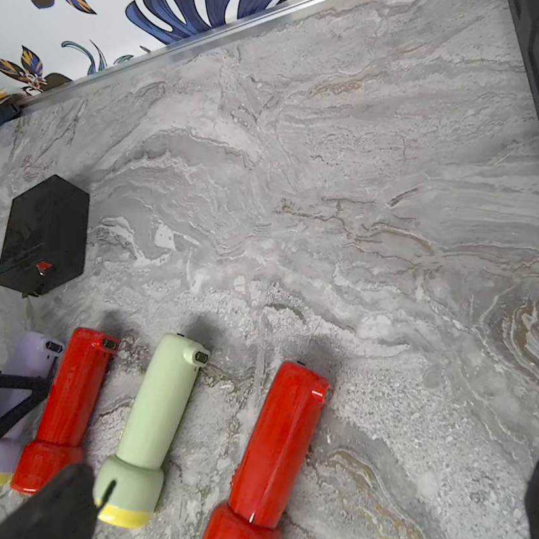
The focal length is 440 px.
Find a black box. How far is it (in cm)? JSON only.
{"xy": [46, 230], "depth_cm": 44.2}
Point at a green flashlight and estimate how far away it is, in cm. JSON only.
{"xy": [134, 467], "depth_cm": 30.8}
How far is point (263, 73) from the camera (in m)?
0.457
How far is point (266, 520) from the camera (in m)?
0.259
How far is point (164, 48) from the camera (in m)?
0.588
